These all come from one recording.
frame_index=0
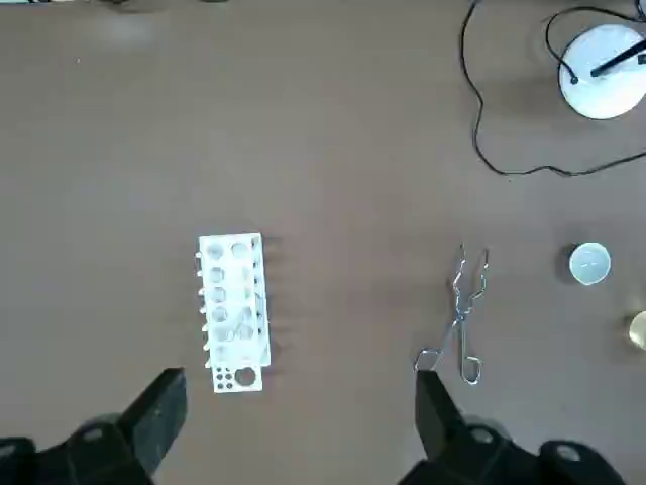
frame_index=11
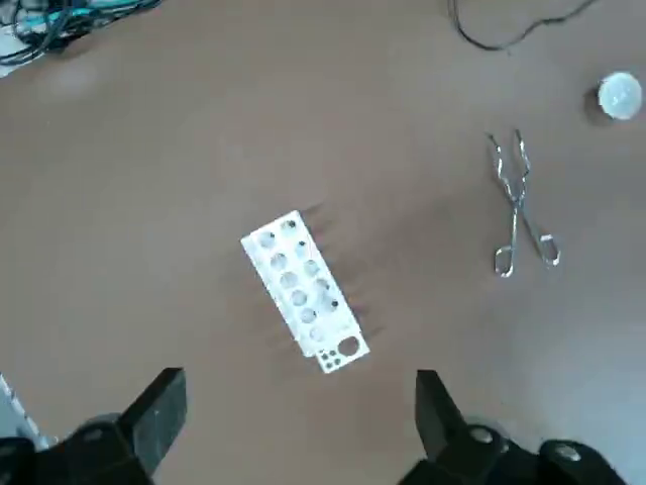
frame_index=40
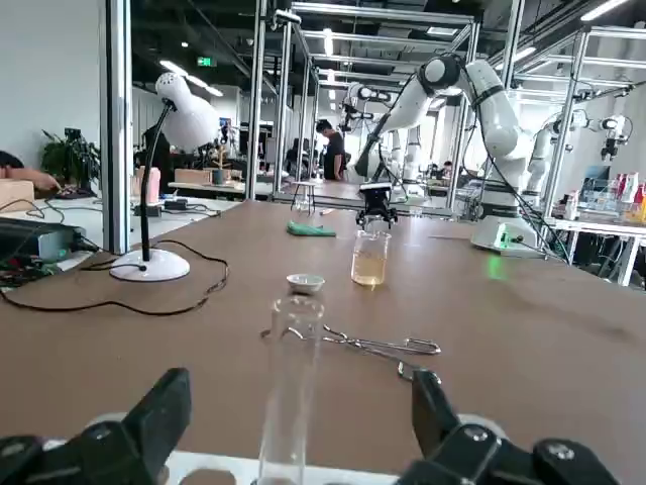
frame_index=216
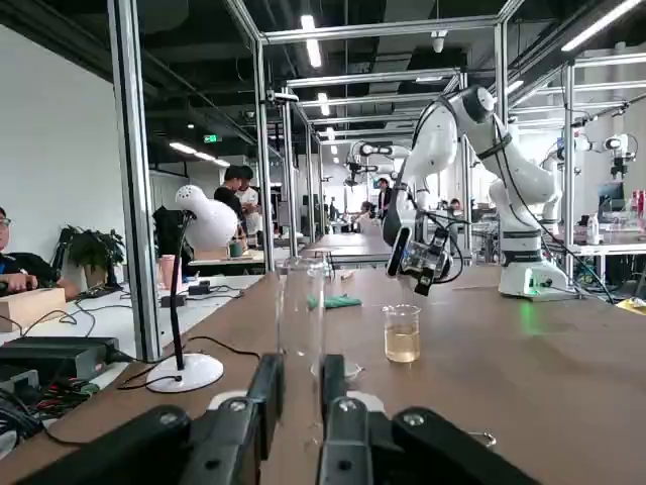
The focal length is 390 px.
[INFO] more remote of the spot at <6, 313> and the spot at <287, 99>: spot at <287, 99>
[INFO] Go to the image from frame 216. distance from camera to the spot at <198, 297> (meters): 1.516
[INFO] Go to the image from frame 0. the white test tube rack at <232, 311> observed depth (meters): 0.549
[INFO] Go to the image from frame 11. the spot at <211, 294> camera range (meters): 0.624
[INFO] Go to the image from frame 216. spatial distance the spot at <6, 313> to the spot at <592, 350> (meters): 1.501
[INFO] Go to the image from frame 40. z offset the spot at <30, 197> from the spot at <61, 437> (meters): 0.963
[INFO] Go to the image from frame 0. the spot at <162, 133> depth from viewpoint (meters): 0.619
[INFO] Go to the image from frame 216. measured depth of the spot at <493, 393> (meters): 0.613
